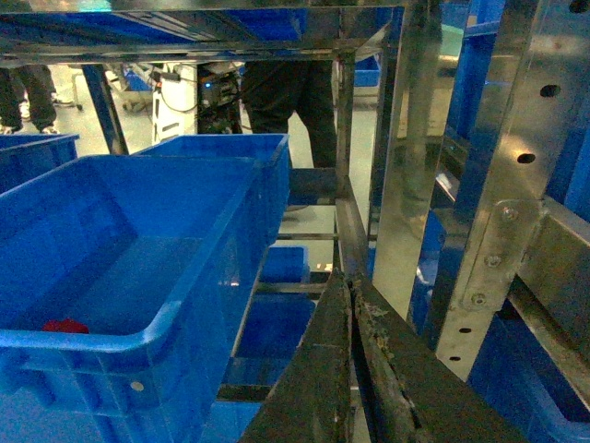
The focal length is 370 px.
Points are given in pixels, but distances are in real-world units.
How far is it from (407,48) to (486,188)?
4.84 inches

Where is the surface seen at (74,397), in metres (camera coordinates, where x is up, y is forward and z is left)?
(-0.120, 0.261, 0.163)

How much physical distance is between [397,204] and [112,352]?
22.9 cm

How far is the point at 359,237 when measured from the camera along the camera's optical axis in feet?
2.664

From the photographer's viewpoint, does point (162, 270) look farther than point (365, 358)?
Yes

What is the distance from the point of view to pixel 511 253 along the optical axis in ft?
1.102

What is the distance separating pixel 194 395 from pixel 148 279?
1.071ft

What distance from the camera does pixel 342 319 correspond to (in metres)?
0.079

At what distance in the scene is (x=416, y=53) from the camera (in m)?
0.234

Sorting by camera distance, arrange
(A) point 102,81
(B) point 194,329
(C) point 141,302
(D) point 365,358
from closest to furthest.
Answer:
(D) point 365,358
(B) point 194,329
(C) point 141,302
(A) point 102,81

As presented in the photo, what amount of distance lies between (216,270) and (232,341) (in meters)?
0.128

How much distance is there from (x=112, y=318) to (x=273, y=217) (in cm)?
33.1

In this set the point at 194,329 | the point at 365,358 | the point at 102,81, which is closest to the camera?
the point at 365,358

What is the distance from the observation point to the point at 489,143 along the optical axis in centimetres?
27.3

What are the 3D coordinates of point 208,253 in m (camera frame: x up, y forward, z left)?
(-0.023, 0.355, 0.091)

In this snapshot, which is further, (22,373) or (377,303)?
(22,373)

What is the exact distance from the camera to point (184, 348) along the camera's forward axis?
30.7 centimetres

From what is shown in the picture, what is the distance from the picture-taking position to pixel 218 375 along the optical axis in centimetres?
41.2

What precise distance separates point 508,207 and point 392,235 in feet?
0.304

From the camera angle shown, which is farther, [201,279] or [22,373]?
[201,279]

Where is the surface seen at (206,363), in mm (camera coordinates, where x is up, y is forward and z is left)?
(-132, 364, 96)

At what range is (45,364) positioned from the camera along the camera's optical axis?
246 millimetres

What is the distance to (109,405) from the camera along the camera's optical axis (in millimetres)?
265
